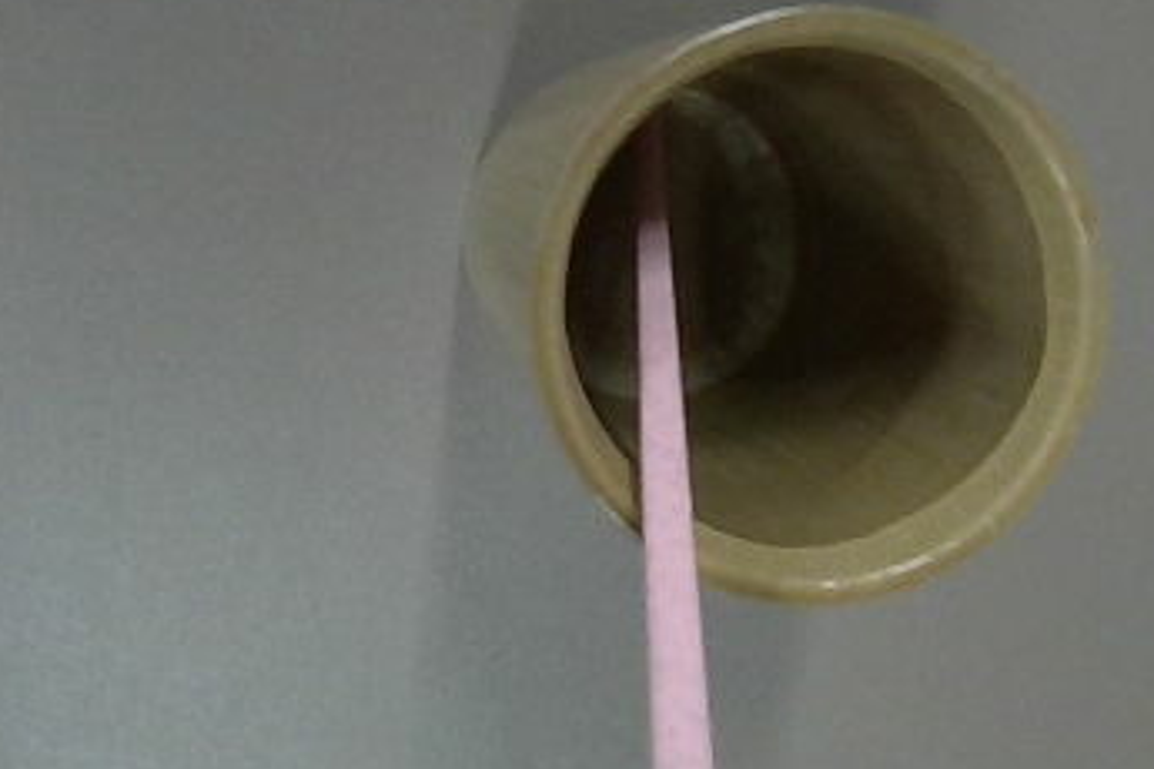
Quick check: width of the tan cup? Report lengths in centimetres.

8.2

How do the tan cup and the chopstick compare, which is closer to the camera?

chopstick

